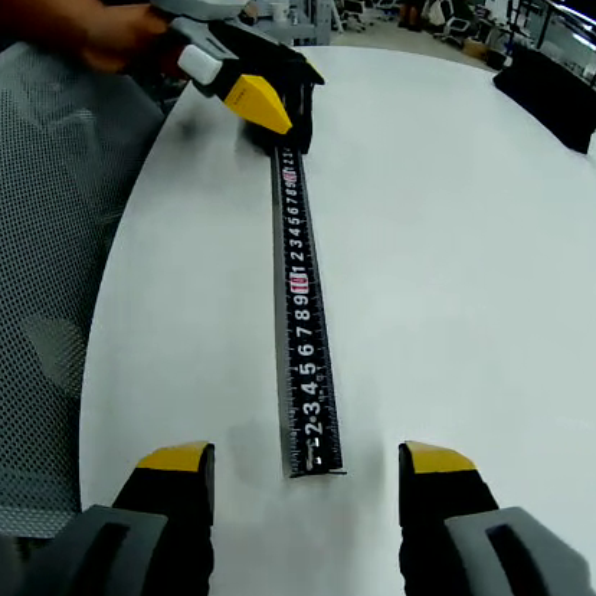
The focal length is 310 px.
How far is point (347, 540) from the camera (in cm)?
11.6
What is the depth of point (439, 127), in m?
0.279
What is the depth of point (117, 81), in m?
0.231
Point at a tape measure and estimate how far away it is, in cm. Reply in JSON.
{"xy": [305, 373], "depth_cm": 14.5}
